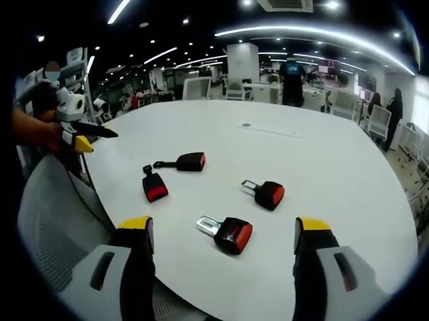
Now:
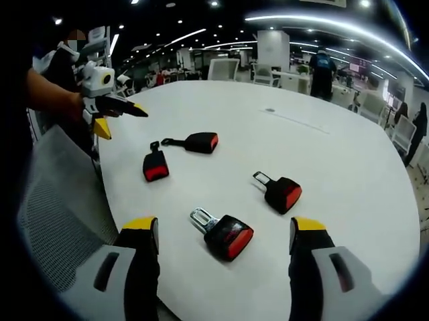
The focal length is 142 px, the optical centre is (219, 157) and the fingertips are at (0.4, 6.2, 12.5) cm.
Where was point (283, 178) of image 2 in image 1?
[267, 182]
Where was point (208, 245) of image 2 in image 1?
[218, 244]
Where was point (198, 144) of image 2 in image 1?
[189, 163]
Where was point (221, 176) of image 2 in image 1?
[214, 188]
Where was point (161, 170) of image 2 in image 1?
[161, 190]
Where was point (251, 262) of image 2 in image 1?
[255, 252]
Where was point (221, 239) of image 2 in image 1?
[227, 237]
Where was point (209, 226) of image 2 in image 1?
[215, 229]
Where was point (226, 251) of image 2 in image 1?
[234, 246]
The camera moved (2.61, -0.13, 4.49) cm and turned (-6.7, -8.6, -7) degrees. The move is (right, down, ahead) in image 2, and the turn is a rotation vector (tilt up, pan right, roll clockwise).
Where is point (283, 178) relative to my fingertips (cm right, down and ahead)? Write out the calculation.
Same point in image 1: (267, 182)
Lens distortion: small
Corrected for the turn = (267, 182) rotated by (6.7, 8.6, 7) degrees = (288, 173)
Shift in x = 288 − 283 = 5 px, too small to triangulate
Estimated depth ≈ 21.8 cm
Right of the camera ≈ 10.6 cm
Down from the camera ≈ 3.5 cm
From the fingertips = (right, down, depth) − fingertips = (10.6, 3.5, 21.8) − (0.4, 6.2, 12.5) = (10.2, -2.7, 9.3) cm
Would closing now pinch that exact spot? no
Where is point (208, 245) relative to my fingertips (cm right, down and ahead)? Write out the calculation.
Same point in image 1: (218, 244)
Lens distortion: significant, but it mostly cancels in the depth
Corrected for the turn = (218, 244) rotated by (6.7, 8.6, 7) degrees = (230, 224)
Shift in x = 230 − 208 = 22 px
Pixels from centre = 230 − 219 = 11 px
Depth = (focal length × move right − pixels from centre × move ahead) / shift = (142 × 2.61 − 11 × 4.49) / 22 = (370.62 − 49.39) / 22 = 321.23 / 22 = 14.6 cm
Right of the camera ≈ -1.3 cm
Down from the camera ≈ 10.6 cm
From the fingertips = (right, down, depth) − fingertips = (-1.3, 10.6, 14.6) − (0.4, 6.2, 12.5) = (-1.7, 4.4, 2.1) cm
Would closing now pinch that exact spot? no
